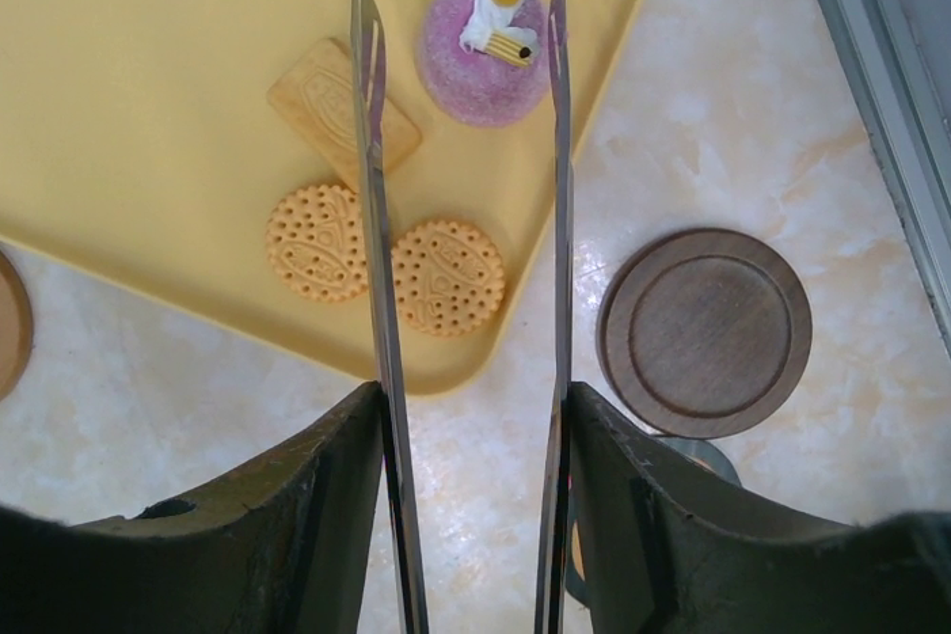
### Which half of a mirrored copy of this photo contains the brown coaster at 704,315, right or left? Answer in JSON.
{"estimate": "left"}

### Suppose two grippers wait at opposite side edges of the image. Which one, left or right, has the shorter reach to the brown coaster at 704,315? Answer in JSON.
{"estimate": "right"}

